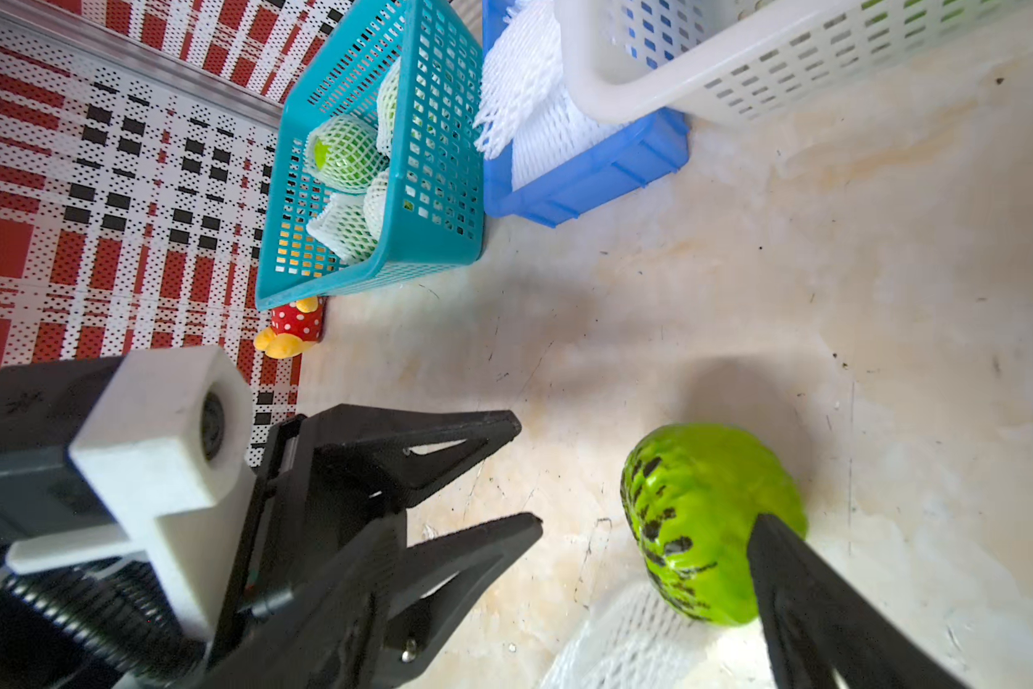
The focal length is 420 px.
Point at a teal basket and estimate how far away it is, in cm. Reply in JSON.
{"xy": [439, 132], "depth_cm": 33.5}
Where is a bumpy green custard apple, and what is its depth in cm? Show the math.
Position in the image: (702, 477)
Endpoints: (641, 550), (796, 488)
Span in pixels = √((796 - 641)² + (550 - 488)²) = 167 px
Actual span ≈ 6.7 cm
Depth = focal length × actual span / span in pixels = 420 × 6.7 / 167 = 16.9 cm
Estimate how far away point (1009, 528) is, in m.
0.149
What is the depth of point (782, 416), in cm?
20.2
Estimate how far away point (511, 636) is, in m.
0.299
